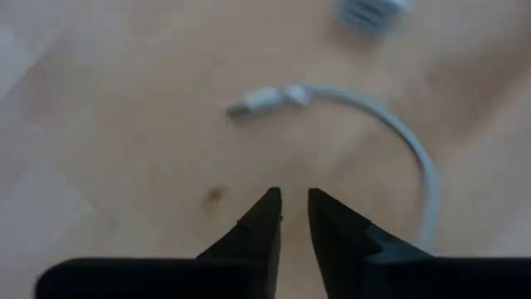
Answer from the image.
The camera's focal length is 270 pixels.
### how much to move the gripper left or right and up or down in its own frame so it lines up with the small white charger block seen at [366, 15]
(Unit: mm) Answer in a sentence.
In the gripper frame, pointing the fingers straight at the small white charger block seen at [366, 15] calls for a shift of 42 millimetres right and 75 millimetres up.

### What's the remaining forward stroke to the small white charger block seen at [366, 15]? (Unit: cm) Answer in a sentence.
Along the tool axis, the small white charger block seen at [366, 15] sits beyond the tool tip by 6.1 centimetres.

